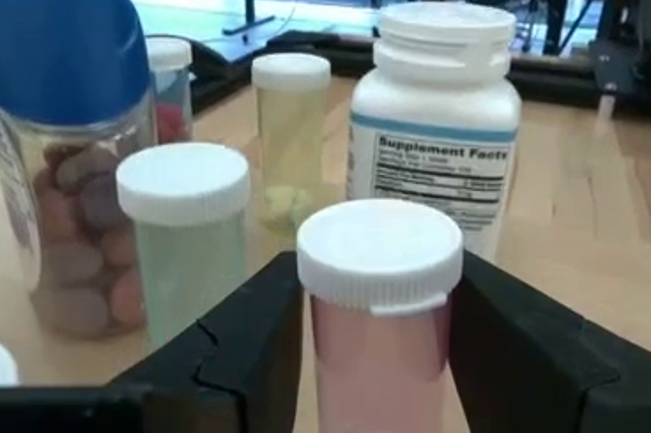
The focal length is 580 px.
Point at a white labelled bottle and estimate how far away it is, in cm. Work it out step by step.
Pixel: (434, 117)
Edge pixels: (351, 117), (516, 135)
Apparent span = sqrt((516 - 351)^2 + (135 - 117)^2) = 166 px
True span: about 4.7 cm
Distance from the camera = focal length * true span / apparent span = 580 * 4.7 / 166 = 16.4 cm
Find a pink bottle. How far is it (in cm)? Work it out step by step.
Pixel: (377, 329)
Edge pixels: (314, 342), (448, 342)
Apparent span = 448 - 314 = 134 px
True span: about 2.1 cm
Distance from the camera = focal length * true span / apparent span = 580 * 2.1 / 134 = 9.1 cm
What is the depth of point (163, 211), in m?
0.110
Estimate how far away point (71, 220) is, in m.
0.138
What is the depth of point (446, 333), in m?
0.092
